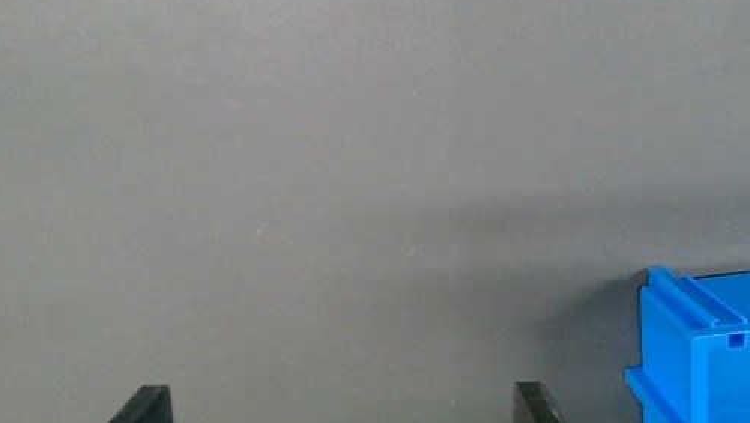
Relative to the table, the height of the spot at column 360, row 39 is 0 inches.
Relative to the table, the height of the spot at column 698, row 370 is 6 inches.
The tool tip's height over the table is 17 inches.
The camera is 23 inches above the table.
